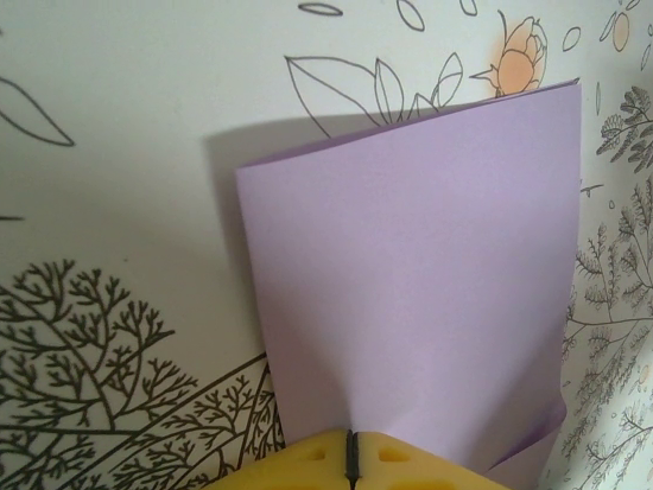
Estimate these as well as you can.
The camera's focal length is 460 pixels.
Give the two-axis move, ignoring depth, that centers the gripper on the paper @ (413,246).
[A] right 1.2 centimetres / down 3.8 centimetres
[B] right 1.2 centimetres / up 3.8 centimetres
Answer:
[B]
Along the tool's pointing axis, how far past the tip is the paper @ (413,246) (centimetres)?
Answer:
1.7 centimetres.
